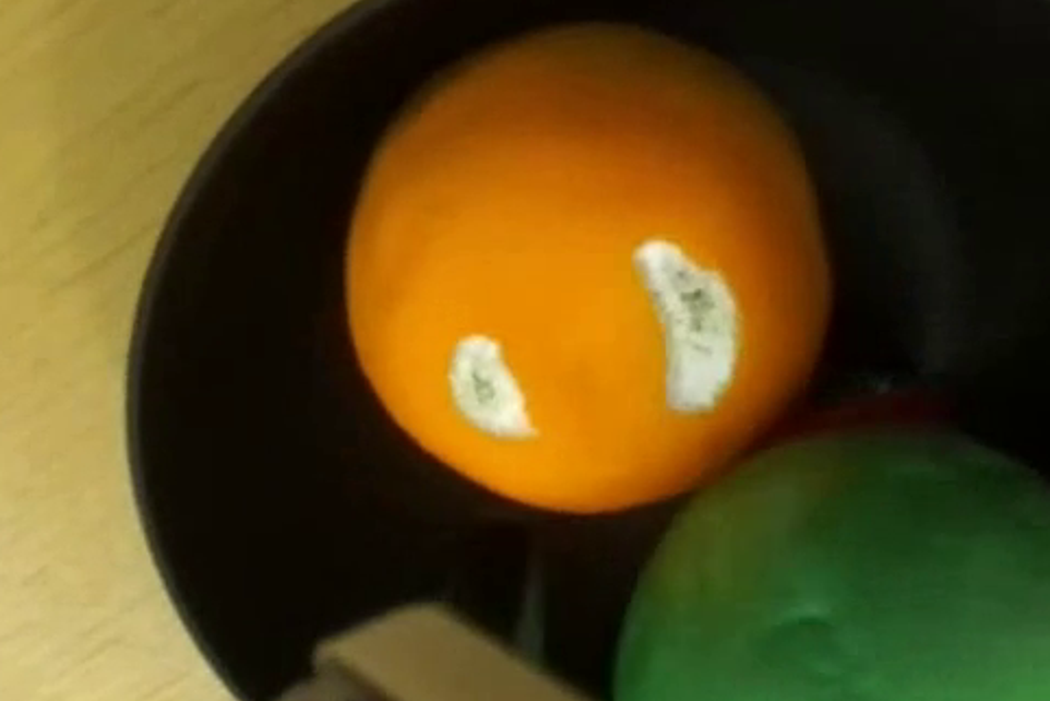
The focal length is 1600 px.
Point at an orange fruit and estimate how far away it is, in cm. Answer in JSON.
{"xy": [588, 276], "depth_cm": 21.3}
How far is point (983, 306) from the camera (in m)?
0.287
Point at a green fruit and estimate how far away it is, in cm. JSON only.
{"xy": [907, 647], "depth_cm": 20.2}
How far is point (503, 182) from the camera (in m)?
0.213
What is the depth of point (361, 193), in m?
0.231
